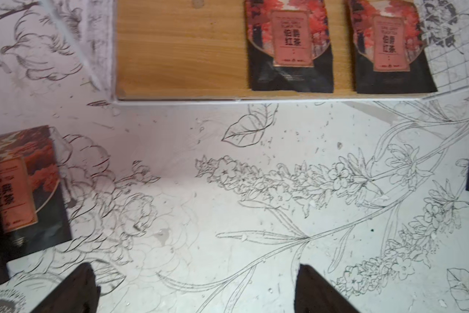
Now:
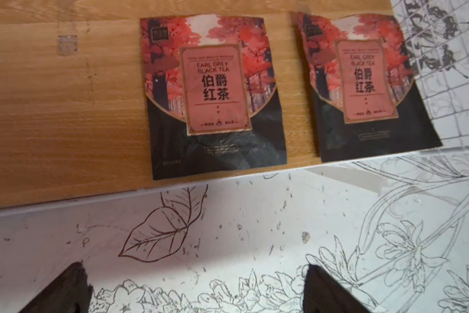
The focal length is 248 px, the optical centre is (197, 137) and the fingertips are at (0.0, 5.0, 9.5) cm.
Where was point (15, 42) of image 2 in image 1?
out of view
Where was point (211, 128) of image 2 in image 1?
[288, 63]
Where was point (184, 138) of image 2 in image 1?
[272, 67]
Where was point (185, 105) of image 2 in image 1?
[273, 46]
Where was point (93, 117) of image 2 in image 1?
[213, 49]
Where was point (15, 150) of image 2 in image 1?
[169, 63]
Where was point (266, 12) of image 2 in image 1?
out of view
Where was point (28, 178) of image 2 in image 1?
[176, 81]
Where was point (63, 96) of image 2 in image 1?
[195, 34]
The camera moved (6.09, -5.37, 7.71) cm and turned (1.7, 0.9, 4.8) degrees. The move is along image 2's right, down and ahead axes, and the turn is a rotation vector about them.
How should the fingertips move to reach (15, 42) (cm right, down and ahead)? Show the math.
Match in image 1: out of view, so can't triangulate
Estimated depth ≈ 13.4 cm
Right of the camera ≈ -9.8 cm
Down from the camera ≈ -4.8 cm
From the fingertips = (right, down, depth) - fingertips = (-9.8, -4.8, 13.4) - (0.0, 5.0, 9.5) = (-9.8, -9.8, 3.9) cm
Between the fingers? no
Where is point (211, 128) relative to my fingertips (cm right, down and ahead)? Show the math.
Match in image 1: (288, 63)
Lens distortion: small
Without the rotation = (288, 63) rotated by (-1.7, -0.9, -4.8) degrees = (277, 64)
Shift in x = 277 - 211 = 66 px
Pixels from centre = 277 - 197 = 80 px
Depth = (focal length · move right - pixels from centre · move ahead) / shift = (248 · 6.09 - 80 · 7.71) / 66 = (1510.32 - 616.8) / 66 = 893.52 / 66 = 13.5 cm
Right of the camera = (x - centre x) · depth / focal length = (211 - 197) · 13.5 / 248 = 0.8 cm
Down from the camera = (y - centre y) · depth / focal length = (128 - 137) · 13.5 / 248 = -0.5 cm
From the fingertips = (right, down, depth) - fingertips = (0.8, -0.5, 13.5) - (0.0, 5.0, 9.5) = (0.8, -5.5, 4.0) cm
Between the fingers? no
